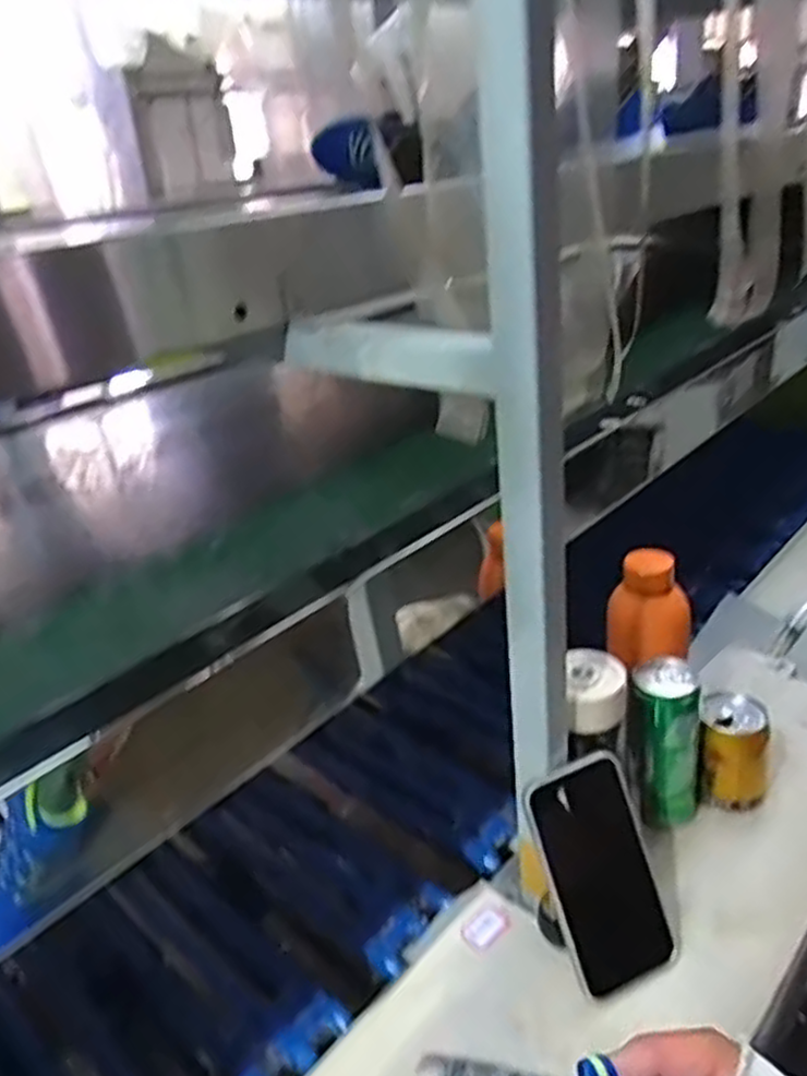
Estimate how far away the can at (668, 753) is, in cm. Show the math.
Opposite edges: (664, 657), (662, 828)
Actual size parallel to the image plane ≈ 14.8 cm
Size in pixels = √((664 - 662)² + (828 - 657)²) = 171 px
Focal length ≈ 790 px
Distance from the camera = focal length · actual size / size in pixels = 790 · 14.8 / 171 = 68.4 cm
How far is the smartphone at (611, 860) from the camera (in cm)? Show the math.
Opposite edges: (578, 759), (643, 978)
Actual size parallel to the image plane ≈ 16.9 cm
Size in pixels = √((643 - 578)² + (978 - 759)²) = 228 px
Distance from the camera = focal length · actual size / size in pixels = 790 · 16.9 / 228 = 58.6 cm
